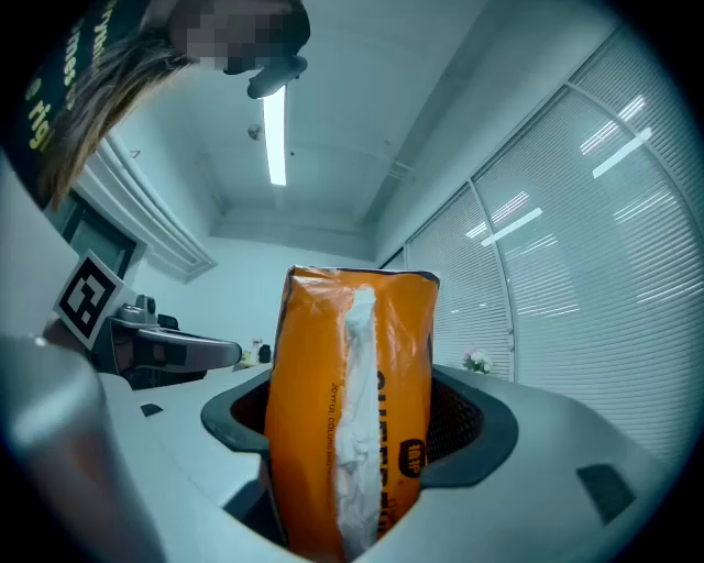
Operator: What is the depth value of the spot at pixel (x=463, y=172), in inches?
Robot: ~47.5 inches
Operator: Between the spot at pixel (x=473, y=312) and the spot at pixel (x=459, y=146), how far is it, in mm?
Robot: ~1614 millimetres
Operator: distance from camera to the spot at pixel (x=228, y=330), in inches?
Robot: ~82.7 inches
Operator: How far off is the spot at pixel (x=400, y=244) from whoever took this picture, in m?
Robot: ~2.250 metres
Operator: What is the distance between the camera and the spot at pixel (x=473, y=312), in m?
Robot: ~1.047 metres
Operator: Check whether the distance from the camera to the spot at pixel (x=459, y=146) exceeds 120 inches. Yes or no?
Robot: No
